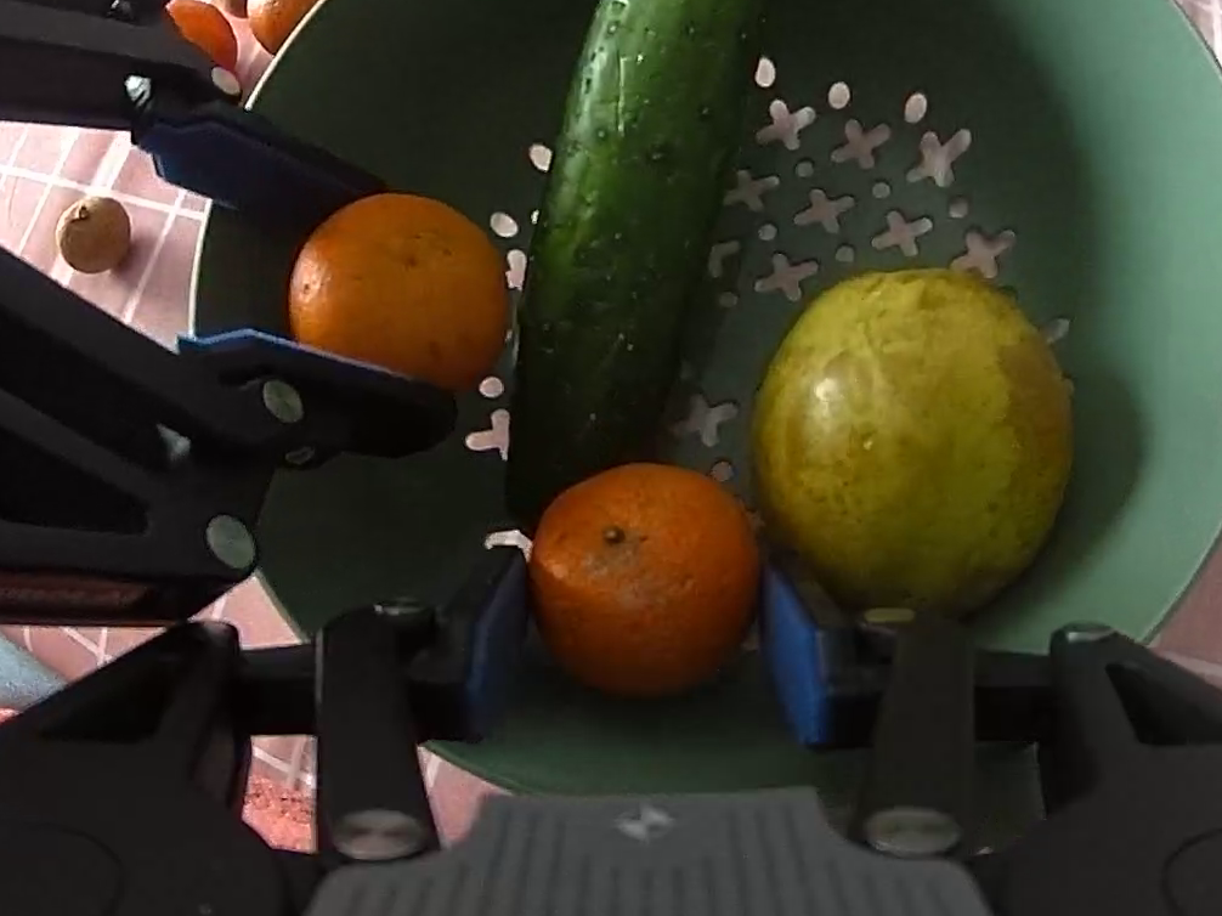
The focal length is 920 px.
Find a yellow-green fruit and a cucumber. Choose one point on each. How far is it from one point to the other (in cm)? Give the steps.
Yellow-green fruit: pixel (914, 411), depth ≈ 14.7 cm
Cucumber: pixel (616, 264), depth ≈ 17.8 cm
Gap across the image ≈ 5.7 cm
Depth gap = 17.8 - 14.7 = 3.1 cm
Straight-line distance = sqrt(gap across the image^2 + depth gap^2) = sqrt(5.7^2 + 3.1^2) = 6.5 cm
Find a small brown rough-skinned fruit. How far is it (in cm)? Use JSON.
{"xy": [90, 236], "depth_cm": 25.6}
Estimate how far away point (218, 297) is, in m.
0.165
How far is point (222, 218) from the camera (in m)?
0.167
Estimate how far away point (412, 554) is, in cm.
17.6
